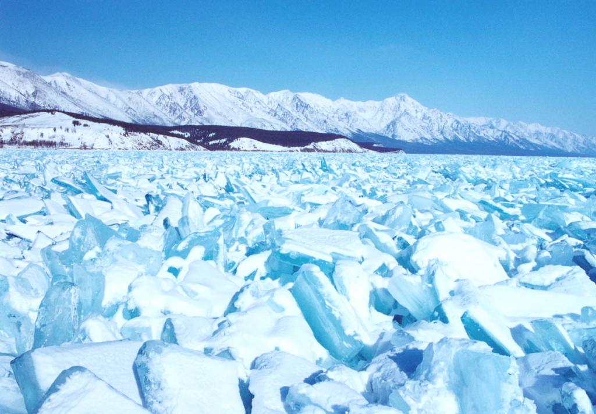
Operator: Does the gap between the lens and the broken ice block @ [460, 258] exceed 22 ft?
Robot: No.
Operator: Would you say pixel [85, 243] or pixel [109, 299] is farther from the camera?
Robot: Pixel [85, 243].
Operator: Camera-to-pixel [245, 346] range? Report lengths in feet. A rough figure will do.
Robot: About 10 ft.
